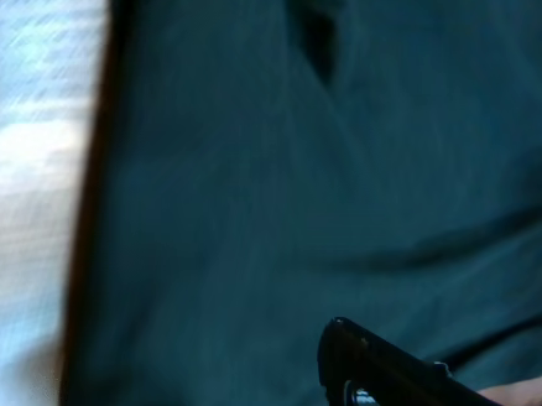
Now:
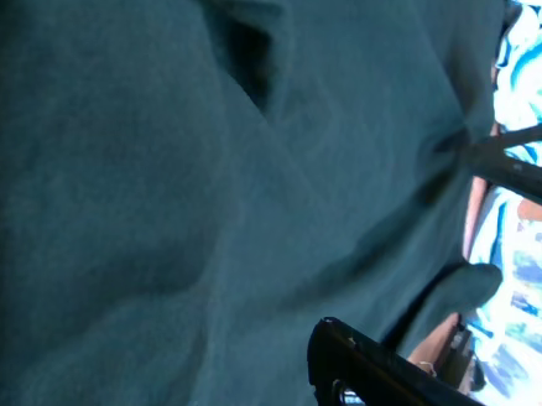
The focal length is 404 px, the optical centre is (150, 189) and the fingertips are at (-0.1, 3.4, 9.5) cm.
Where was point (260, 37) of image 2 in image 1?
[327, 23]
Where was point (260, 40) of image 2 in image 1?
[328, 25]
